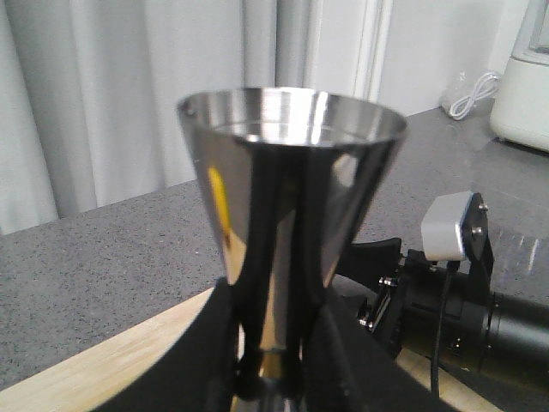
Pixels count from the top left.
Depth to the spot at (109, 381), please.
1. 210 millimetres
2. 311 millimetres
2
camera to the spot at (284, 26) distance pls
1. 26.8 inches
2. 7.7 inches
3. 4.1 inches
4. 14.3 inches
1
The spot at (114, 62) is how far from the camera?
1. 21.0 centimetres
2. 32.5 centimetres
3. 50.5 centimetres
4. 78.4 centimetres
3
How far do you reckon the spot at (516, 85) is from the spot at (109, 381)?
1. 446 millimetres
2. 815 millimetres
2
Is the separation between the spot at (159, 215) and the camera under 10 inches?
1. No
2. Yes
1
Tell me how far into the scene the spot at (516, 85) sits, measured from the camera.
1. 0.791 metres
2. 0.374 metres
1
